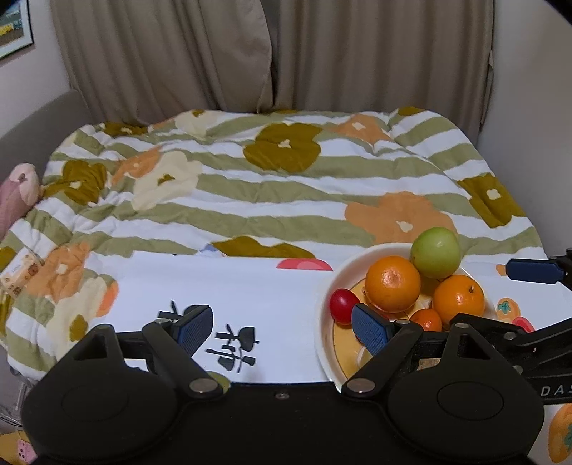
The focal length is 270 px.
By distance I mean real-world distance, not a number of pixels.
If I drew a straight line from the point at <75, 230> to the point at <442, 94>, how long would it be?
approximately 161.8 centimetres
How far would I have to move to get from the point at <315, 123> to the point at <434, 88> in a straight line?
approximately 64.4 centimetres
Please tell me the depth of the point at <75, 230> as seen from the camera.
approximately 68.1 centimetres
